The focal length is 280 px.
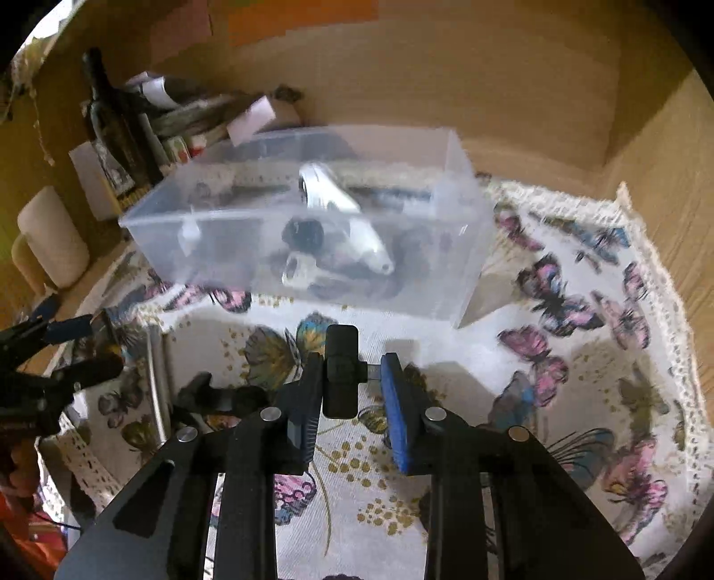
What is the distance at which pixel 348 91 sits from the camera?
278mm

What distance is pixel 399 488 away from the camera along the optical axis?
0.343 feet

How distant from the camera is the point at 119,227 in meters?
0.326

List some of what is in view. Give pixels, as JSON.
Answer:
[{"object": "clear plastic box", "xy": [447, 250]}, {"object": "cream roll", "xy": [53, 237]}, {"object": "dark bottle", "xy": [110, 115]}]

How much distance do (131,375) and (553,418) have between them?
0.914ft

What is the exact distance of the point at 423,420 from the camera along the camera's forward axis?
75mm

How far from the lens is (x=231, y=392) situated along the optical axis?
132 millimetres

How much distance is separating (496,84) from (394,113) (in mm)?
138

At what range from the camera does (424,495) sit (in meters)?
0.101

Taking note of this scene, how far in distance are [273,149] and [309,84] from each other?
125 mm

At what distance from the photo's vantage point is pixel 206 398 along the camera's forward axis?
0.430 feet

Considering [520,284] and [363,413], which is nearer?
[363,413]

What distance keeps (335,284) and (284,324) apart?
0.139ft

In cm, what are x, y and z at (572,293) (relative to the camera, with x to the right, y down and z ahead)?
(17.3, -0.2, 16.3)

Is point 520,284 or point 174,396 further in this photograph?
point 520,284

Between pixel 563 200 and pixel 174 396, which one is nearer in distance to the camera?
pixel 174 396

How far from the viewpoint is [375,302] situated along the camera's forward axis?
167 millimetres

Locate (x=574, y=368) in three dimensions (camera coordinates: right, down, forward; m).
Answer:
(0.143, 0.046, 0.128)
